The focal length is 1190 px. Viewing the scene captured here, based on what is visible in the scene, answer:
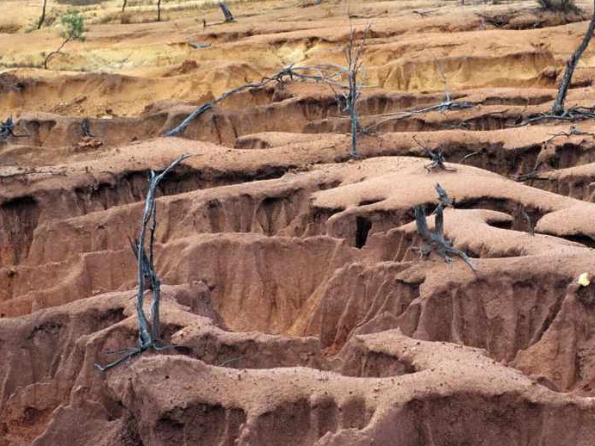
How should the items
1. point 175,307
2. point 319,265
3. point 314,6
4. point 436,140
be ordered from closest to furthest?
point 175,307
point 319,265
point 436,140
point 314,6

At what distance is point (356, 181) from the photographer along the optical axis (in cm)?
2202

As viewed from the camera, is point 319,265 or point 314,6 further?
point 314,6

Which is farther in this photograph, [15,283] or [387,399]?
[15,283]

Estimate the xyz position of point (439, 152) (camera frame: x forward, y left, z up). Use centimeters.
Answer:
(2254, -269, 133)

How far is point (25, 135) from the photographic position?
2830 centimetres

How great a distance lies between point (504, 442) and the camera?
1173 cm

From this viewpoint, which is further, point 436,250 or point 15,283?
point 15,283

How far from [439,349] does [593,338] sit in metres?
3.35

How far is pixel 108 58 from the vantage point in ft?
129

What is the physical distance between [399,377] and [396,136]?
1478cm

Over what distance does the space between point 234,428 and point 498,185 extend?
395 inches

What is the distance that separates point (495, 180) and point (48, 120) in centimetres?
1460

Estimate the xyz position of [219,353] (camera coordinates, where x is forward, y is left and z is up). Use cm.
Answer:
(1364, 89, -149)

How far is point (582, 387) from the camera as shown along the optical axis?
14889 millimetres

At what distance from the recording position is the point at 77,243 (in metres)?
21.9

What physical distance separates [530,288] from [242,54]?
2371 centimetres

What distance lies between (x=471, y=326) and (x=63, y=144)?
1756cm

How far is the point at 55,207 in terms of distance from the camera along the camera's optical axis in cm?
2323

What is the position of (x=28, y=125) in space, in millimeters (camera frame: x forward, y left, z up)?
(31460, 6947, 2528)

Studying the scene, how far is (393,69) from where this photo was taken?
35.4 metres

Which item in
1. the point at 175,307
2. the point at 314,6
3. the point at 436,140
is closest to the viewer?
the point at 175,307

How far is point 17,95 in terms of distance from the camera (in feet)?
118
